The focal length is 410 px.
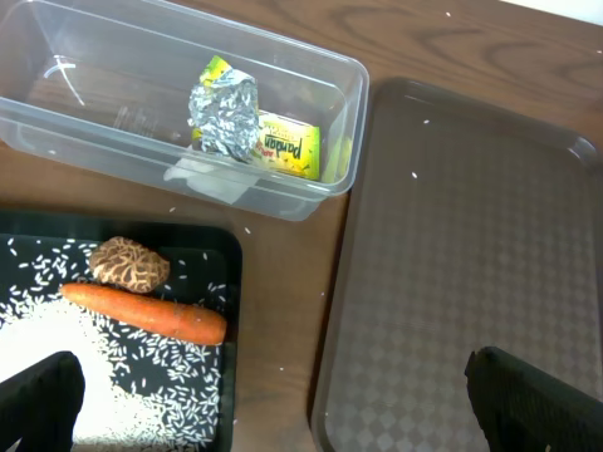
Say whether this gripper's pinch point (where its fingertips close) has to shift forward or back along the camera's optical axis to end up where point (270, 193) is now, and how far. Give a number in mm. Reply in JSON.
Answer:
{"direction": "forward", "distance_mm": 241}

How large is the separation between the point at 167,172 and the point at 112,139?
0.054 metres

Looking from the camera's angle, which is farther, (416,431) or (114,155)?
(416,431)

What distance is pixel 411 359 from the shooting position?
37.8 centimetres

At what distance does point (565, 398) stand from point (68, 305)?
0.349 meters

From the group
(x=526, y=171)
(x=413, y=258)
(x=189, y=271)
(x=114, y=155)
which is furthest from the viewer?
(x=526, y=171)

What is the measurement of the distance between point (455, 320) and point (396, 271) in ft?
0.239

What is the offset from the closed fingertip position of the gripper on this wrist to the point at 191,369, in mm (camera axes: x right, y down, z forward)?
(-84, 85, 236)

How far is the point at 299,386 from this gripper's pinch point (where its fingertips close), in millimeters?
275

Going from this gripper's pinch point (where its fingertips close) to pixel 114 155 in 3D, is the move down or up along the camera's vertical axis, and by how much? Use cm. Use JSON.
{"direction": "up", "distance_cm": 9.1}

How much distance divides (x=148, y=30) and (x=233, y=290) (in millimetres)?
243

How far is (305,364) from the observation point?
0.357m

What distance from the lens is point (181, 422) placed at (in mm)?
316

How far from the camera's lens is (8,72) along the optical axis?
13.53 inches

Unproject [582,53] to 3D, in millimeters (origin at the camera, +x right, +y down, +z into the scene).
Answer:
(386, -238, 581)

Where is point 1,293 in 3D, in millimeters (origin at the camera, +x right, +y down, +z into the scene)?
(-245, 55, 316)

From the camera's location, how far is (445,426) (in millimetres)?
365

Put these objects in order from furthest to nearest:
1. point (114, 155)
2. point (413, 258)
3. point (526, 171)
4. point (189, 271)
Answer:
point (526, 171) > point (413, 258) > point (189, 271) > point (114, 155)

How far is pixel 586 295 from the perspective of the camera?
44.6cm

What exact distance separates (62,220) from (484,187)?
42.4 centimetres

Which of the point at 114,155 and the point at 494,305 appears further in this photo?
the point at 494,305

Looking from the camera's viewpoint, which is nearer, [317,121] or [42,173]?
[42,173]

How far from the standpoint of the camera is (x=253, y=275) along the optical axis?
0.372m

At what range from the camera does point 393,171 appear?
441mm

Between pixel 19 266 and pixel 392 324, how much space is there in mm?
331

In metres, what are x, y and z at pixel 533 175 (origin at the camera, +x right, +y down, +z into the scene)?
(0.266, -0.059, 0.484)

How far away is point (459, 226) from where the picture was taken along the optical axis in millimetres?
438
